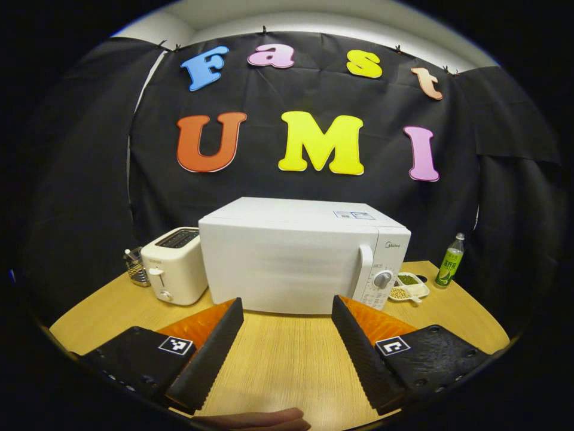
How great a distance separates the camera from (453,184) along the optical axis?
0.701 m

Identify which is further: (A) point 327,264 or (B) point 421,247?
(B) point 421,247

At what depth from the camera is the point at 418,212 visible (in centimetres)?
74.1

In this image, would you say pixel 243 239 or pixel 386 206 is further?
pixel 386 206

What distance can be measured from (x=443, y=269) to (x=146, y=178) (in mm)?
1247

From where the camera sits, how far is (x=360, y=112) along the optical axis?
668 millimetres

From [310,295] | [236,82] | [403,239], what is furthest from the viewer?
[236,82]

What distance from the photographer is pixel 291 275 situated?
1.119 ft

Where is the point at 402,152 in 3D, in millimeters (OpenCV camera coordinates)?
(502, -315, 689)

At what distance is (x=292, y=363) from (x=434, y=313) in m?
0.398

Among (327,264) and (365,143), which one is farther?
(365,143)

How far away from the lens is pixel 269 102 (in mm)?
664

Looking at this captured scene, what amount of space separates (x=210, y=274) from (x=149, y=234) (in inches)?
25.94

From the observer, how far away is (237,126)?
676mm

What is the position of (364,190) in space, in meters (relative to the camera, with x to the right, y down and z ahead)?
(0.315, -0.116, 0.729)

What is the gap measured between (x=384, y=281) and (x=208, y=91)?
39.68 inches

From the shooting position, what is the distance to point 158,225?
76.4 cm

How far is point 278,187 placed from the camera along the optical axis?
73.0 cm

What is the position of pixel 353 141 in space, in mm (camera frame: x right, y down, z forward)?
(269, -343, 692)

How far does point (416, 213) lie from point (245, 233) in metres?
0.793

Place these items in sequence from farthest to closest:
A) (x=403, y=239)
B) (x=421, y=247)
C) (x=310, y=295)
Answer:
(x=421, y=247) > (x=310, y=295) > (x=403, y=239)

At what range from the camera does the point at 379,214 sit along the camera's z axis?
1.435 feet

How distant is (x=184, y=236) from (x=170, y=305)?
0.212 metres
